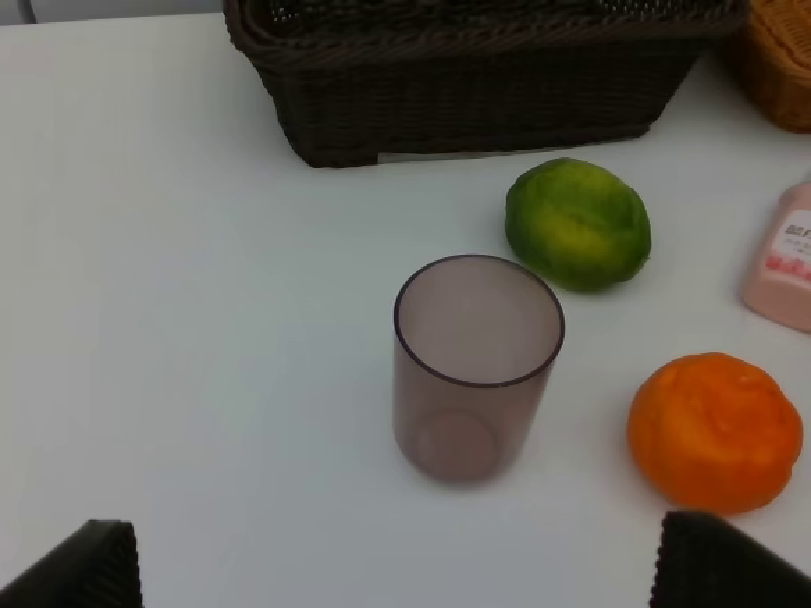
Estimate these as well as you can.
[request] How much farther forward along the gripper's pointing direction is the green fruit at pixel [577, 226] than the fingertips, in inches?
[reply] 12.5 in along the approach axis.
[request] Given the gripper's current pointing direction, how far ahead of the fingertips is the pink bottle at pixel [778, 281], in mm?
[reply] Approximately 308 mm.
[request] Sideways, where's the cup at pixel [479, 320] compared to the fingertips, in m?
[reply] Roughly 0.043 m right for the cup at pixel [479, 320].
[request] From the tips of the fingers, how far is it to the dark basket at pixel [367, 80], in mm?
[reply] That's about 372 mm.
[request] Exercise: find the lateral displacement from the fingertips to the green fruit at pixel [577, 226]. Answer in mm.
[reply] Close to 103 mm right.
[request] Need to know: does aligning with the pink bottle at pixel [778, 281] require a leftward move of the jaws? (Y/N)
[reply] N
